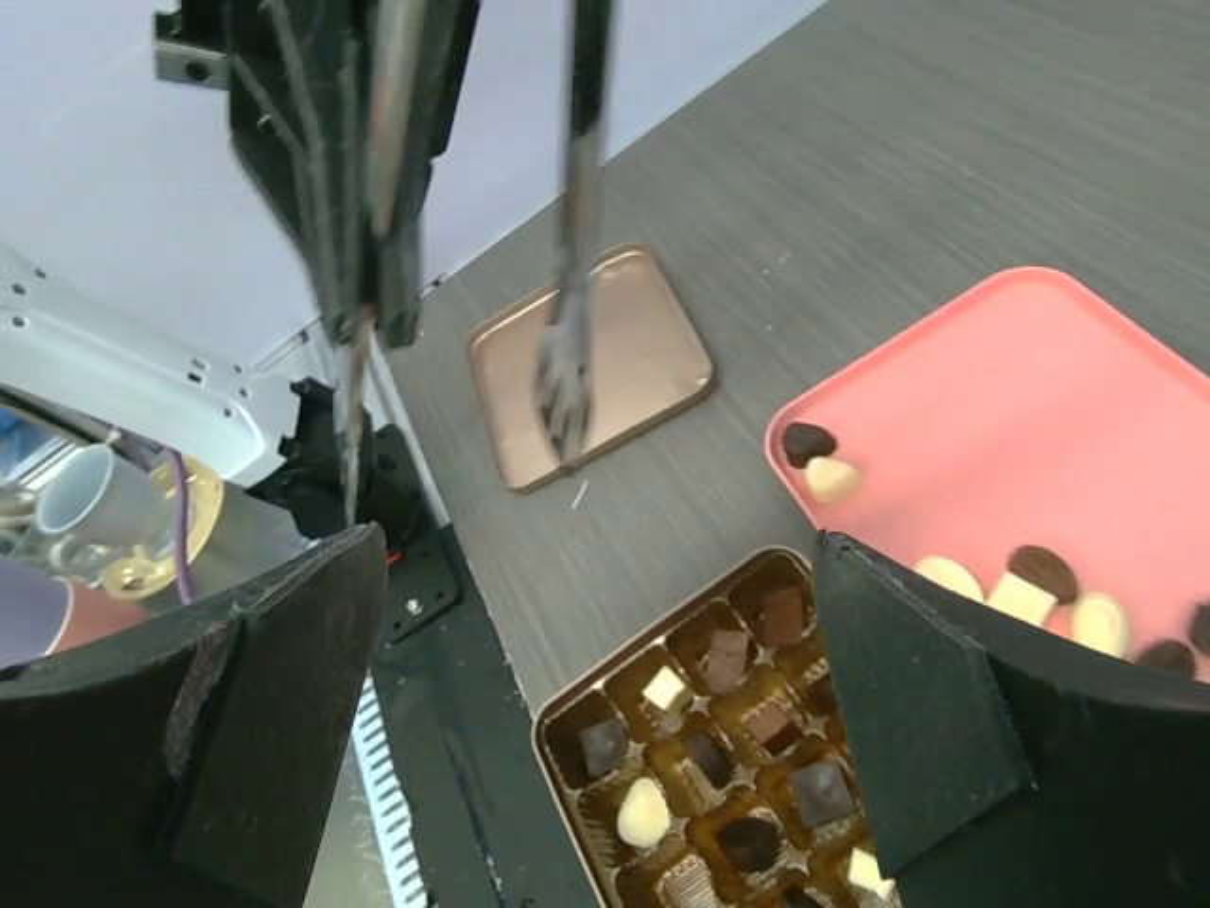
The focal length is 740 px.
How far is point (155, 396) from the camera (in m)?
0.416
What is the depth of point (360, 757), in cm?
51.4
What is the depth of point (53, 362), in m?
0.385
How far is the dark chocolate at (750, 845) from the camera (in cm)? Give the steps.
Actual size ≈ 3.1 cm
Edge pixels: (719, 845), (779, 845)
Apparent size = 779 − 719 = 60 px
Depth = focal length × actual size ÷ apparent size = 740 × 3.1 ÷ 60 = 38.2 cm
